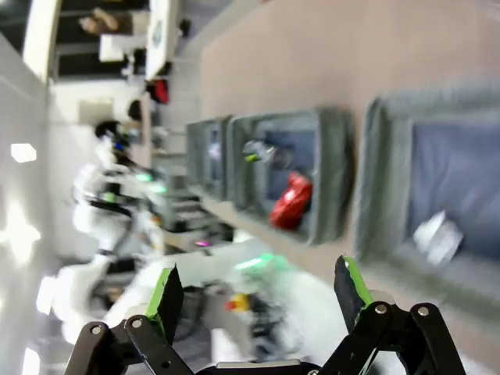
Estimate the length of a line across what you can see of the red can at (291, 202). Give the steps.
Actual span ≈ 5.6 cm
Edge pixels: (280, 197), (307, 210)
Span in pixels = sqrt((307 - 280)^2 + (210 - 197)^2) = 30 px
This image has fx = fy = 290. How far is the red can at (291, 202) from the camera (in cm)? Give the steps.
Distance from the camera = focal length * actual span / span in pixels = 290 * 5.6 / 30 = 54.1 cm
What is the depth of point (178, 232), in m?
2.502
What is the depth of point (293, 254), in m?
0.600
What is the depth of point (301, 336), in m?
0.811
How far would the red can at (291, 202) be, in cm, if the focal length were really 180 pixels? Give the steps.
Distance from the camera = focal length * actual span / span in pixels = 180 * 5.6 / 30 = 33.6 cm
